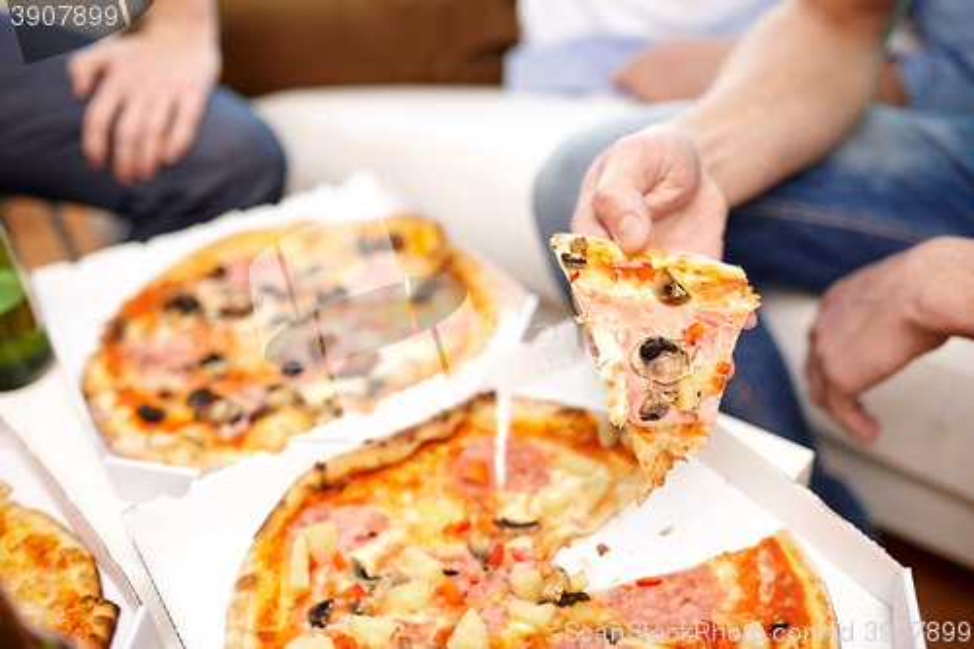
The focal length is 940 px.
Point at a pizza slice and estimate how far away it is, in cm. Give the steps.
Pixel: (657, 340)
Edges: (612, 242), (688, 453)
Apparent size = sqrt((688 - 612)**2 + (453 - 242)**2) = 224 px
Actual size ~ 12.4 cm
Depth = focal length * actual size / apparent size = 940 * 12.4 / 224 = 52.0 cm
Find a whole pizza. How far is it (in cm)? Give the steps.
Pixel: (265, 384)
Edges: (90, 400), (484, 271)
Apparent size = sqrt((484 - 90)**2 + (400 - 271)**2) = 415 px
Actual size ~ 31.2 cm
Depth = focal length * actual size / apparent size = 940 * 31.2 / 415 = 70.7 cm
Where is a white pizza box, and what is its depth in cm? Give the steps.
Pixel: (143, 262)
Edges: (49, 328), (517, 281)
Apparent size = sqrt((517 - 49)**2 + (328 - 281)**2) = 470 px
Actual size ~ 39.1 cm
Depth = focal length * actual size / apparent size = 940 * 39.1 / 470 = 78.2 cm
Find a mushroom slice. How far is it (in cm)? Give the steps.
Pixel: (663, 359)
Edges: (634, 353), (692, 367)
Apparent size = sqrt((692 - 634)**2 + (367 - 353)**2) = 60 px
Actual size ~ 3.3 cm
Depth = focal length * actual size / apparent size = 940 * 3.3 / 60 = 51.7 cm
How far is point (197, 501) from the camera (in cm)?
53.3
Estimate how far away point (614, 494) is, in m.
0.56
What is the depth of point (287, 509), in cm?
54.3
